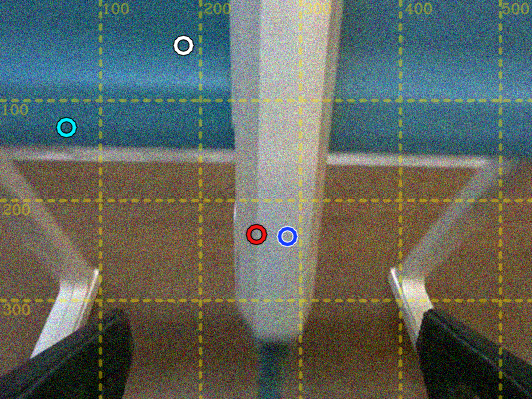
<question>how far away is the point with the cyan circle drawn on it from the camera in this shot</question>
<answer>11 centimeters</answer>
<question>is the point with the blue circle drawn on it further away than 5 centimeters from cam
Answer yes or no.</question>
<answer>yes</answer>
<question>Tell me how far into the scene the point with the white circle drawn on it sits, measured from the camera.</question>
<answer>10 centimeters</answer>
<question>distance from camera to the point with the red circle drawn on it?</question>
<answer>10 centimeters</answer>
